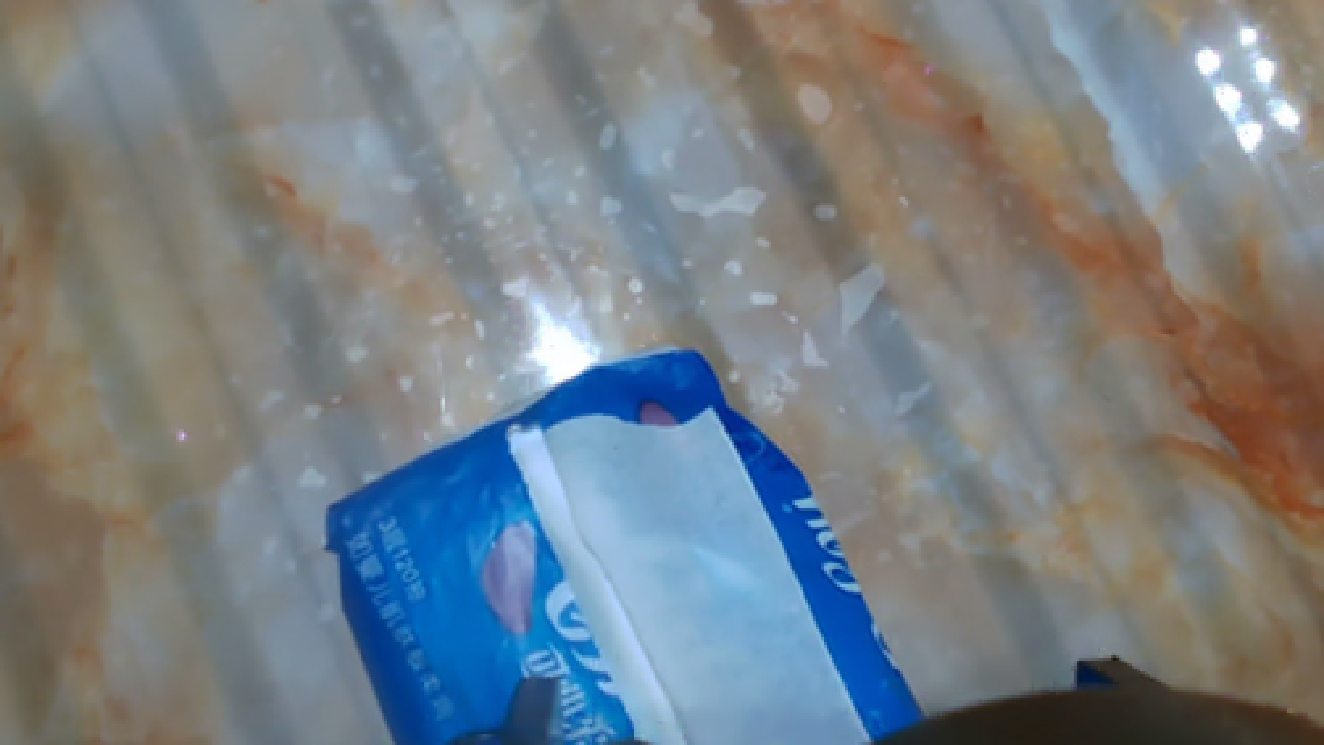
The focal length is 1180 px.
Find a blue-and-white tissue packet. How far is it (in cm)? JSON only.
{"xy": [596, 551], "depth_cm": 23.6}
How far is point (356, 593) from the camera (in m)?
0.24
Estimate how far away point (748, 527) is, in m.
0.25
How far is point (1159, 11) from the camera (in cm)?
32.4
